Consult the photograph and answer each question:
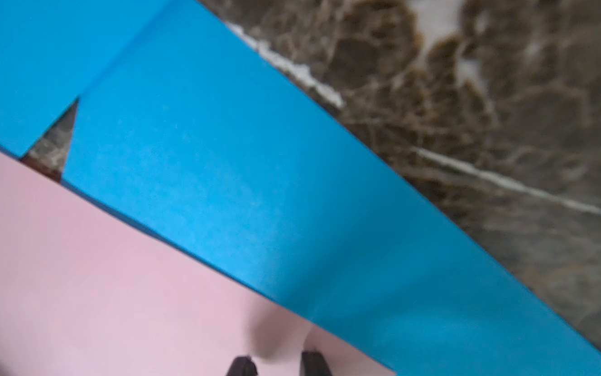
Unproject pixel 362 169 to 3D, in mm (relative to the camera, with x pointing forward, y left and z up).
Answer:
(65, -13, 3)

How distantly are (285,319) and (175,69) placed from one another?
6.7 cm

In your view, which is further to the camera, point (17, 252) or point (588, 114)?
point (17, 252)

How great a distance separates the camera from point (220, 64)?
6.0 centimetres

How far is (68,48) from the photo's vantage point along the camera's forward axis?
62mm

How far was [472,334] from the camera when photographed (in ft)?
0.253

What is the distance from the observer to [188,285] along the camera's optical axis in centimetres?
8.9

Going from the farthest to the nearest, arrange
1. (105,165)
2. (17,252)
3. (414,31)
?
(17,252) > (105,165) > (414,31)

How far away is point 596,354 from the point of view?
0.240 ft

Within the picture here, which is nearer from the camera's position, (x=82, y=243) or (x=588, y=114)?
(x=588, y=114)

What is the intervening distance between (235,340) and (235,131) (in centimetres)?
6.6

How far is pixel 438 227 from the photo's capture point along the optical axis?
67 mm

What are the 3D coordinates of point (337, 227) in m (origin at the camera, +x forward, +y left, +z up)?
(0.072, -0.008, -0.009)

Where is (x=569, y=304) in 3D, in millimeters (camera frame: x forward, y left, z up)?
(69, -57, -23)

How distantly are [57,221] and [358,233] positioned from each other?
88 millimetres

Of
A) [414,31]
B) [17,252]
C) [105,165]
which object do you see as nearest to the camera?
[414,31]

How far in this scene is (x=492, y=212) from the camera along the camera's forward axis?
6.4cm

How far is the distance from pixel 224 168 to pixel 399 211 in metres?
0.040

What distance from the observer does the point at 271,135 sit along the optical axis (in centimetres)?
6.5

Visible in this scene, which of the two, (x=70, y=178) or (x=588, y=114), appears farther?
(x=70, y=178)

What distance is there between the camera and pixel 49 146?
0.076 meters

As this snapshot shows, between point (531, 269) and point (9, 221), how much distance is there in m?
0.142

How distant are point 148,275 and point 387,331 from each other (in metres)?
0.071
